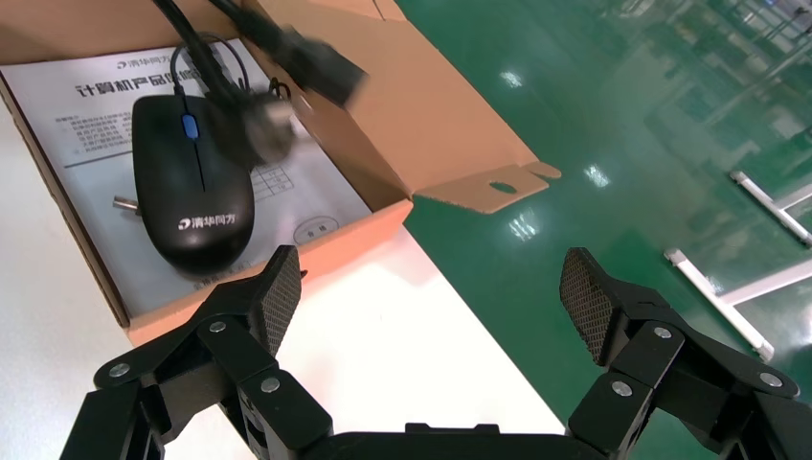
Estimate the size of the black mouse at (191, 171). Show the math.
Physical span ≈ 9.9 cm
Opposite edges: (182, 94), (205, 273)
Span in pixels = √((205 − 182)² + (273 − 94)²) = 180 px
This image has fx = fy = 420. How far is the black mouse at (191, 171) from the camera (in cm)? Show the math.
Depth = focal length × physical span ÷ span in pixels = 420 × 9.9 ÷ 180 = 23.1 cm
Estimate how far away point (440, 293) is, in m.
0.323
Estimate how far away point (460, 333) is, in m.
0.311
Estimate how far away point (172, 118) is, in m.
0.221
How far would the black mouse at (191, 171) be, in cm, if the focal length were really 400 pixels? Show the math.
Depth = focal length × physical span ÷ span in pixels = 400 × 9.9 ÷ 180 = 22.0 cm
